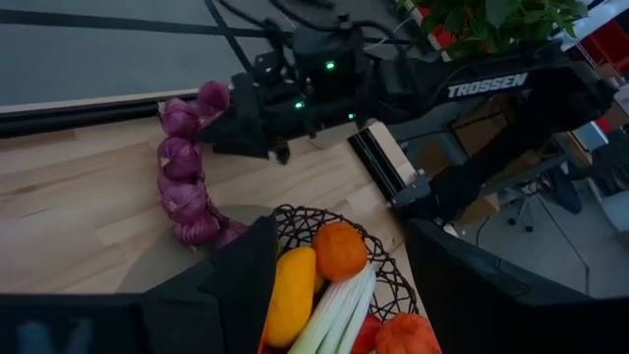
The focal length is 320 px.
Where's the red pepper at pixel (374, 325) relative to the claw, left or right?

right

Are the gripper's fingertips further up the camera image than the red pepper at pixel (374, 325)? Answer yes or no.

yes

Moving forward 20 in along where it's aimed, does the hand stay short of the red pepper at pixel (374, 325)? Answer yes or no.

no

